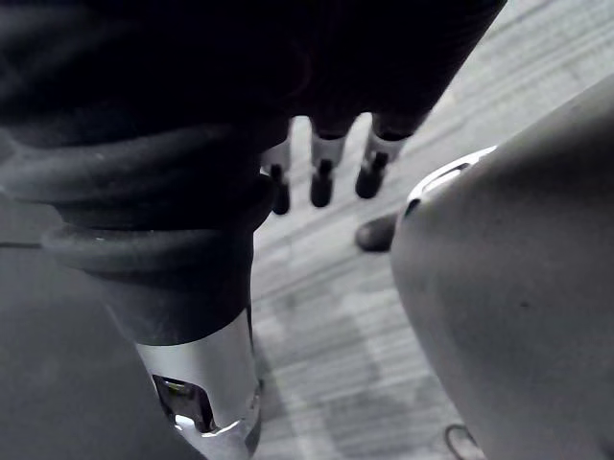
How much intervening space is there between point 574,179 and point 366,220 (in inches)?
19.91

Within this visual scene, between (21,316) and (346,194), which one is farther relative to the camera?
(346,194)

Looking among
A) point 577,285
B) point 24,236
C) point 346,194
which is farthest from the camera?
point 346,194

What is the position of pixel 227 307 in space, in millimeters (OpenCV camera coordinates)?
(-15, 14, 62)

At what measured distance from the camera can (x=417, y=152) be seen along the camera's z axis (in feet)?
1.723

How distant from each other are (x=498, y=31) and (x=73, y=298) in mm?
741

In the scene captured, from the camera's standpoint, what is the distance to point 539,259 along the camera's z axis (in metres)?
0.070

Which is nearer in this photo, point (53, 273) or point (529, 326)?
point (529, 326)

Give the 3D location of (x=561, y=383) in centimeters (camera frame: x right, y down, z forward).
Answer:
(6.4, 3.5, 7.0)

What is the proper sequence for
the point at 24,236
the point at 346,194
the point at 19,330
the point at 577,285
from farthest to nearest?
the point at 346,194
the point at 24,236
the point at 19,330
the point at 577,285

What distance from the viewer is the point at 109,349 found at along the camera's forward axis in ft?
1.226

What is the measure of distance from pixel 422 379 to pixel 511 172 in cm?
55.8

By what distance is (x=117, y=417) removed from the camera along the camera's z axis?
349mm

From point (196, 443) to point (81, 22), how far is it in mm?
81

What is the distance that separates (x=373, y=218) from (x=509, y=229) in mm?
487

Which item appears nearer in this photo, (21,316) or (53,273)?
(21,316)

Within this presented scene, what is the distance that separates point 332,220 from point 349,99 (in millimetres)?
517

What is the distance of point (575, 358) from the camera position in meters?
0.065

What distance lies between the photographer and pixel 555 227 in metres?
0.065

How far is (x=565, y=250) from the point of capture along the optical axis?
0.063 meters

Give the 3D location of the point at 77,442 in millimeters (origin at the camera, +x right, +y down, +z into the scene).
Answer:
(-235, 216, 306)

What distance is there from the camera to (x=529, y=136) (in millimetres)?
81

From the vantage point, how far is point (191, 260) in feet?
0.174
